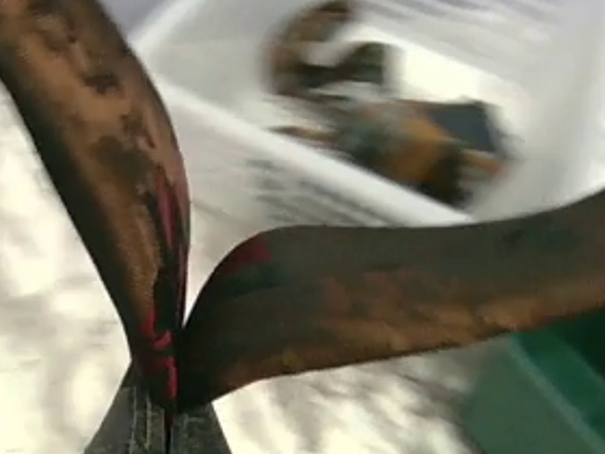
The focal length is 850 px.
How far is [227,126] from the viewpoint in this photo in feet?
1.484

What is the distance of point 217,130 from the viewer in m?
0.454

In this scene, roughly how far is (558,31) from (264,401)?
0.411m

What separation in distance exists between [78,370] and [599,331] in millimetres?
304

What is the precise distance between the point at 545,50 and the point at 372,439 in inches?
15.44

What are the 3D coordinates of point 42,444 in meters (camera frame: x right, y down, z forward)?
(-0.131, 0.109, 0.409)

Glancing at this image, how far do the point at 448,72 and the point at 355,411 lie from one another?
1.180 ft

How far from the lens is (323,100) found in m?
0.644

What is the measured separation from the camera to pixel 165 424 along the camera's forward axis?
0.392ft

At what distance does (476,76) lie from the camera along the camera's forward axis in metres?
0.738

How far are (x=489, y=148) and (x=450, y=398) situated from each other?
8.11 inches

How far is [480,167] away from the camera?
60.8cm

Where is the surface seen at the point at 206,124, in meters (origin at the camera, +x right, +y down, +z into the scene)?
(-0.052, -0.054, 0.454)

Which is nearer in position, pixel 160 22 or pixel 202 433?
pixel 202 433

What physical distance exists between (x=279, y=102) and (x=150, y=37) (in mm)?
163

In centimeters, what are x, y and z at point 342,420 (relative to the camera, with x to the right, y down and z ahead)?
(2.2, 10.7, 46.5)

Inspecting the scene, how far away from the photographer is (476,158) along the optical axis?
610mm

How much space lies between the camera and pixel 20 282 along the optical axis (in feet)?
1.562

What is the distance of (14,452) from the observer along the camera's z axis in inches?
15.83
